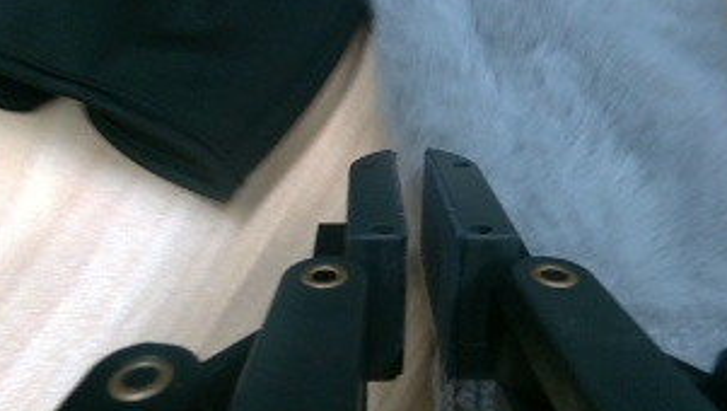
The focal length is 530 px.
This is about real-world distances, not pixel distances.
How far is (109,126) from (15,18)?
0.031 m

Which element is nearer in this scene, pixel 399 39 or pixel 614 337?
pixel 614 337

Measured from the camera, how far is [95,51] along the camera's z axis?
119 millimetres

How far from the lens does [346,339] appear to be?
6.1 cm

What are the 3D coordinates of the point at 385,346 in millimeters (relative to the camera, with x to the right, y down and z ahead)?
(3, 22, 82)

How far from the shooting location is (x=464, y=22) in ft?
0.464

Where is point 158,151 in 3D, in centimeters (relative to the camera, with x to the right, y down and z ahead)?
(-4.9, -1.3, 12.5)

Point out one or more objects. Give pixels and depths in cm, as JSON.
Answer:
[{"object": "mitten", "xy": [609, 97], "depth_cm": 13.4}]

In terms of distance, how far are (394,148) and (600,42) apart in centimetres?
6.9

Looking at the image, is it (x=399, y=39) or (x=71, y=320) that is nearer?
(x=71, y=320)

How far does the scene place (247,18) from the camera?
5.27 inches

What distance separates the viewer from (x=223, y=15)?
13.3 cm

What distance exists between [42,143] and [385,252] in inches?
3.87

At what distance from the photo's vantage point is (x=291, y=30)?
0.135m

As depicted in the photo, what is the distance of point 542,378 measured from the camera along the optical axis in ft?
0.200

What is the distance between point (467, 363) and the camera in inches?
3.26

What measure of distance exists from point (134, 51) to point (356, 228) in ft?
0.249
